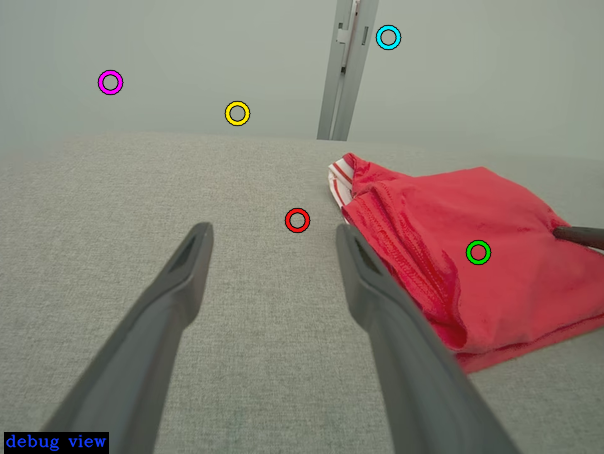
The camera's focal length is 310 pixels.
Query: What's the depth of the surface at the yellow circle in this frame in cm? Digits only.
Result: 72.5
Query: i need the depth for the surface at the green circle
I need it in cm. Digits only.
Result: 23.6
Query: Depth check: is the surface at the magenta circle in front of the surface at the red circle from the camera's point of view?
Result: No.
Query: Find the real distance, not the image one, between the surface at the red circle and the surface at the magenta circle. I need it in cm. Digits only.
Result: 65.3
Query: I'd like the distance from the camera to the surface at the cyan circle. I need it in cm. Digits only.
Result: 65.6
